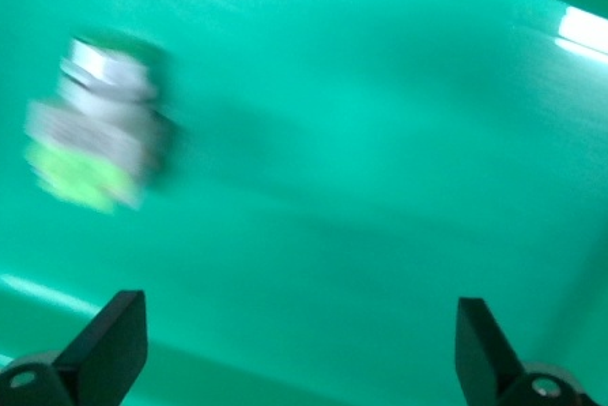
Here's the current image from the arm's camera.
> Which direction, left or right, would you tug the tray at (x=440, y=67) to get it farther from the middle of the image?
right
> Scanning this image left to right, as in English, would you reach the tray at (x=440, y=67) after or before the centre?
after
